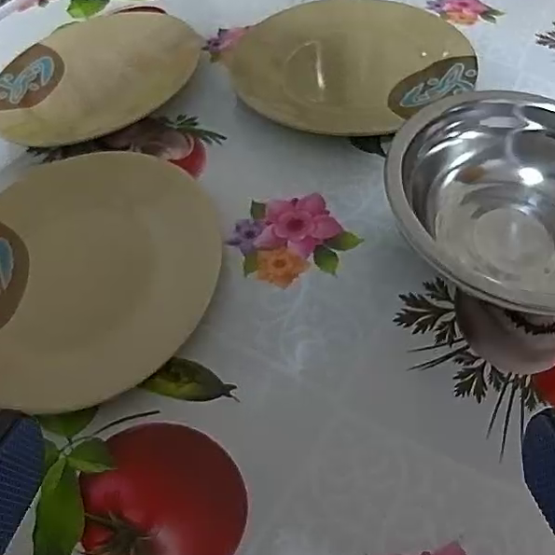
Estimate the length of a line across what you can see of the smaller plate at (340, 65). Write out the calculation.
Physical size: about 14.9 cm
Opposite edges: (228, 67), (478, 67)
Apparent size = 478 - 228 = 250 px
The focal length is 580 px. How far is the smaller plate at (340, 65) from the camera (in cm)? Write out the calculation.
Depth = focal length * physical size / apparent size = 580 * 14.9 / 250 = 34.6 cm
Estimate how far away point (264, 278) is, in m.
0.256
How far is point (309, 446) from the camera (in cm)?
20.8
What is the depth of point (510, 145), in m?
0.268
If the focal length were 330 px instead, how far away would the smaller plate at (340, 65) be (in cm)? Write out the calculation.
Depth = focal length * physical size / apparent size = 330 * 14.9 / 250 = 19.7 cm
